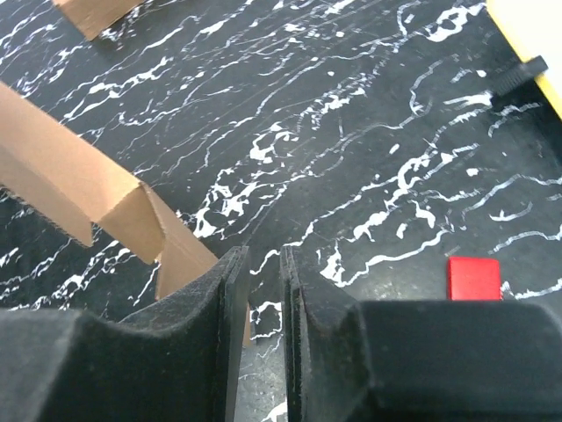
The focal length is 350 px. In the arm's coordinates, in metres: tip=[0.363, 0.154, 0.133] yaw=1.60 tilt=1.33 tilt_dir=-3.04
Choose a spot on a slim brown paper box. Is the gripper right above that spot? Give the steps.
Slim brown paper box: at (73, 184)
Going straight down, the gripper lands at: (315, 302)
Gap right in the picture ≈ -0.093 m
Gap up in the picture ≈ 0.039 m
Picture right, in the arm's axes = (cos(yaw), sin(yaw)) = (cos(1.60), sin(1.60)) = (-0.029, 1.000)
Picture up, in the arm's axes = (-sin(yaw), cos(yaw)) = (-1.000, -0.029)
Move = gap right * picture right + gap up * picture up = -0.093 * (-0.029, 1.000) + 0.039 * (-1.000, -0.029) = (-0.036, -0.094) m
Goal = tip + move = (0.363, 0.154) + (-0.036, -0.094) = (0.327, 0.060) m
Length of the move = sqrt((-0.036)^2 + (-0.094)^2) = 0.101 m
Lined up (within 0.02 m)? 0.101 >= 0.02, so no
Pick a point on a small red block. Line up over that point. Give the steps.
Small red block: at (475, 280)
Going straight down, the gripper lands at: (315, 302)
Gap right in the picture ≈ 0.105 m
Gap up in the picture ≈ 0.003 m
Picture right, in the arm's axes = (cos(yaw), sin(yaw)) = (cos(1.60), sin(1.60)) = (-0.029, 1.000)
Picture up, in the arm's axes = (-sin(yaw), cos(yaw)) = (-1.000, -0.029)
Move = gap right * picture right + gap up * picture up = 0.105 * (-0.029, 1.000) + 0.003 * (-1.000, -0.029) = (-0.006, 0.105) m
Goal = tip + move = (0.363, 0.154) + (-0.006, 0.105) = (0.357, 0.259) m
Length of the move = sqrt((-0.006)^2 + 0.105^2) = 0.105 m
Already lined up (within 0.02 m)? 0.105 >= 0.02, so no
